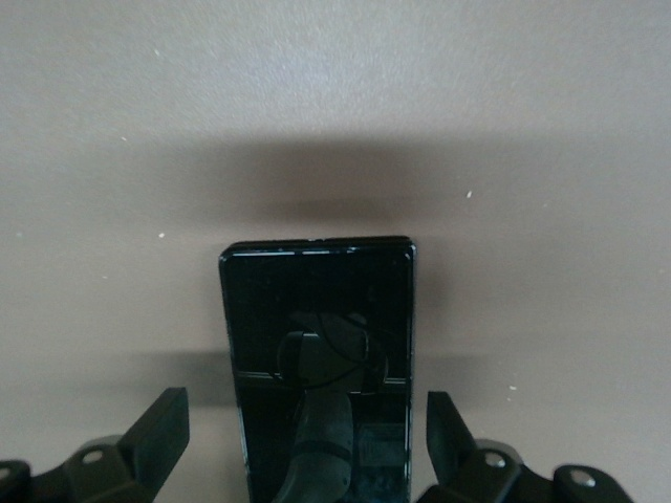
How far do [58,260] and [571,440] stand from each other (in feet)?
0.745

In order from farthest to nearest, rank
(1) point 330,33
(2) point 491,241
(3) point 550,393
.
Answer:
(3) point 550,393 → (2) point 491,241 → (1) point 330,33

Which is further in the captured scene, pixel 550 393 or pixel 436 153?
pixel 550 393

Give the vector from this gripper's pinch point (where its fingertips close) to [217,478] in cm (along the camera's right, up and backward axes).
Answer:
(-4.5, -4.4, -2.2)

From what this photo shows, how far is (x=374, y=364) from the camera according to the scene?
0.148m

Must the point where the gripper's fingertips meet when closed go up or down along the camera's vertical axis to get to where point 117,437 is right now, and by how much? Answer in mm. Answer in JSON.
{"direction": "down", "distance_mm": 20}

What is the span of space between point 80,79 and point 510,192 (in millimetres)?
152

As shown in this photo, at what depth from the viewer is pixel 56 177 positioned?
143 millimetres

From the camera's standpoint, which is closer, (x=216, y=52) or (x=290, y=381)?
(x=216, y=52)

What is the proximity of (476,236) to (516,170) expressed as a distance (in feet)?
0.088

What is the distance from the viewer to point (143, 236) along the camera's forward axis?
0.150m

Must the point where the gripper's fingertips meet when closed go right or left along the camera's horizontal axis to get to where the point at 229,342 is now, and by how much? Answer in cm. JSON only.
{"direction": "left", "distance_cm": 3.0}

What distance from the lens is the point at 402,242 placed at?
0.138m

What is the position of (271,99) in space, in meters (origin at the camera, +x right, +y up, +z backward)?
(-0.022, 0.052, -0.135)

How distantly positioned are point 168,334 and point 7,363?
0.229ft

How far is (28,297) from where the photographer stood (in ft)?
0.517

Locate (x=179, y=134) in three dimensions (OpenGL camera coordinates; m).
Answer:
(-0.054, 0.041, -0.139)

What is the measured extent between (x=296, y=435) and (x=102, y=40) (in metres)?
0.154

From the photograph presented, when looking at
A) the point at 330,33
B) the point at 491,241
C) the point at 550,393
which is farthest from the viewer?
the point at 550,393

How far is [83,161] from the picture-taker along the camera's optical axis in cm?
14.2

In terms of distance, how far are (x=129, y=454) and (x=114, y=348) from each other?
6.4 cm

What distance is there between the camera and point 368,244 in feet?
0.450

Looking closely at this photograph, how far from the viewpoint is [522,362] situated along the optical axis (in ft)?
0.547

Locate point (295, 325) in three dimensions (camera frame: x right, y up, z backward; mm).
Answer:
(-15, -26, -145)

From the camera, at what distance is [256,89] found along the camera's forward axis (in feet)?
0.441

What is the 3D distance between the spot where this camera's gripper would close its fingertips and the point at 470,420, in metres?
0.071

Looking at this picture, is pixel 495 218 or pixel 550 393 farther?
pixel 550 393
